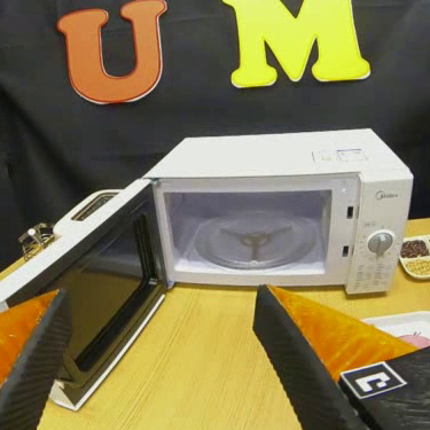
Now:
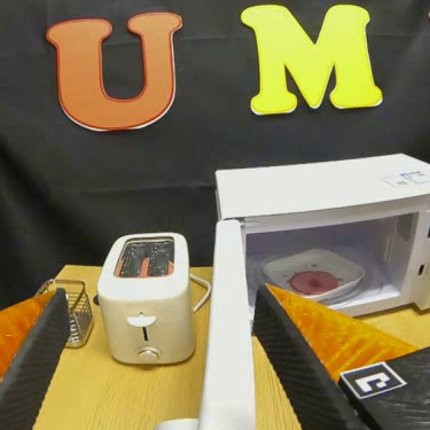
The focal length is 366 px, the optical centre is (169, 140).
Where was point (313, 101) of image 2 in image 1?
[294, 74]
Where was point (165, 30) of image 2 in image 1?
[152, 14]
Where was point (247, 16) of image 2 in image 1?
out of view
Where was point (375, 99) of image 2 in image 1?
[362, 71]
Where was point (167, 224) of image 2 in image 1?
hidden
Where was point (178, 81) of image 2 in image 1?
[165, 59]
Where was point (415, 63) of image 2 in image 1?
[410, 34]
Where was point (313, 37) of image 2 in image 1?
[294, 11]
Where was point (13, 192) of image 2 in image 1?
[38, 155]
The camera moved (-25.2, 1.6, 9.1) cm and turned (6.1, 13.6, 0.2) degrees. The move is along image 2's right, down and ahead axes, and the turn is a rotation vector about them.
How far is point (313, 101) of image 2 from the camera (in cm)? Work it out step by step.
Same point in image 1: (294, 74)
Lens distortion: too large to triangulate
Depth ≈ 83.7 cm
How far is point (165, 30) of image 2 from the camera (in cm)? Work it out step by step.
Same point in image 1: (152, 14)
Lens distortion: too large to triangulate
Depth ≈ 82.8 cm
